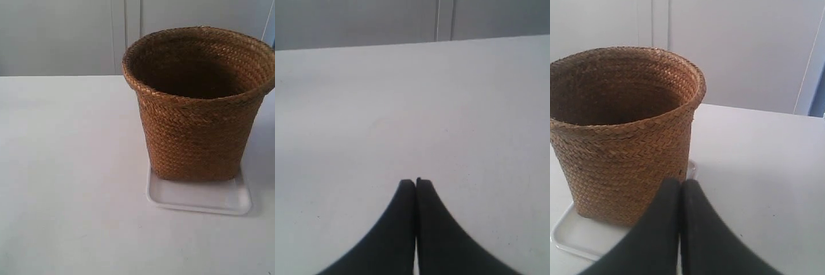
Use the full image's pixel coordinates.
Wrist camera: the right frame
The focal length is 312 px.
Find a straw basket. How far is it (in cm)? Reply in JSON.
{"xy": [614, 133], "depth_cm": 36.3}
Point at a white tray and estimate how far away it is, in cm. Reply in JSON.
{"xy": [574, 237], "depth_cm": 51.1}
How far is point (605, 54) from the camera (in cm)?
57.2
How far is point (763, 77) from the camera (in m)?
1.14
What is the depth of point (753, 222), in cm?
54.1
